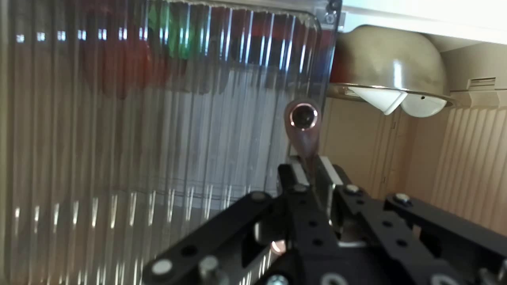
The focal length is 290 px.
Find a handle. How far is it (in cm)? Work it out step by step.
Location: (304, 139)
Edges: (288, 137), (318, 140)
Apparent size = √((318 - 288)² + (140 - 137)²) = 30 px
Actual size ≈ 1.8 cm
Depth = focal length × actual size / apparent size = 290 × 1.8 / 30 = 17.4 cm
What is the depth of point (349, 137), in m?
0.47
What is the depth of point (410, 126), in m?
0.45
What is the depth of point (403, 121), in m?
0.46
